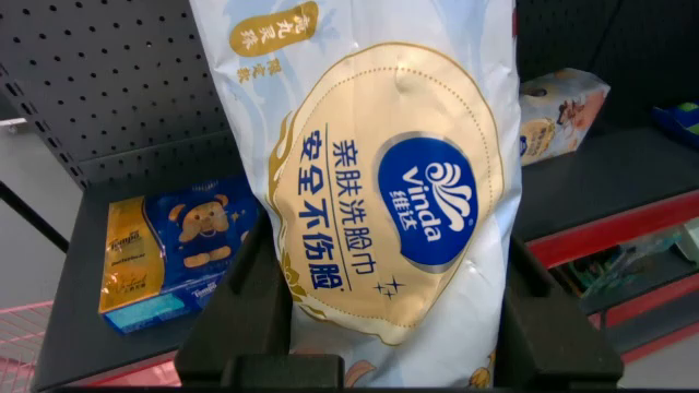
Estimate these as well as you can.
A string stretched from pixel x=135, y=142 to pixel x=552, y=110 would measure 0.570 m.
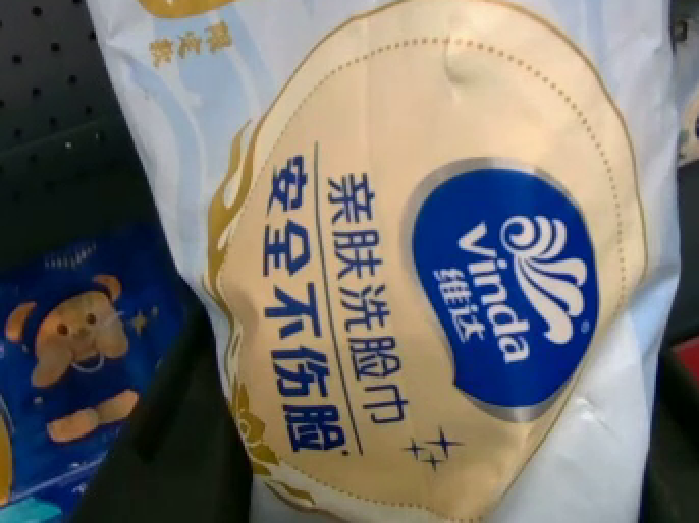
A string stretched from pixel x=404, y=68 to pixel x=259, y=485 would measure 0.050 m.
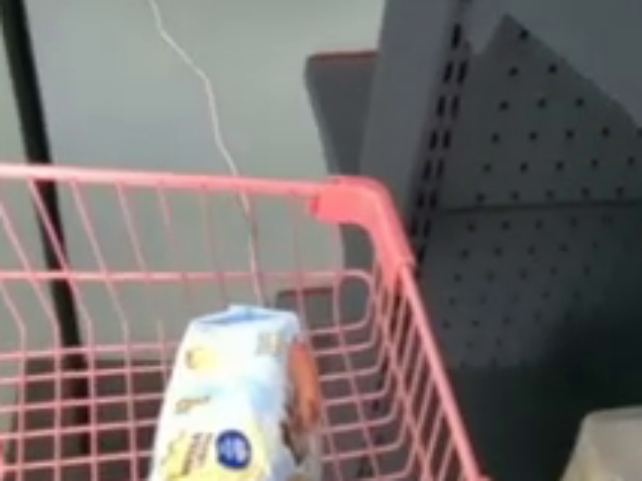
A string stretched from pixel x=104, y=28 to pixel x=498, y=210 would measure 1.398 m.
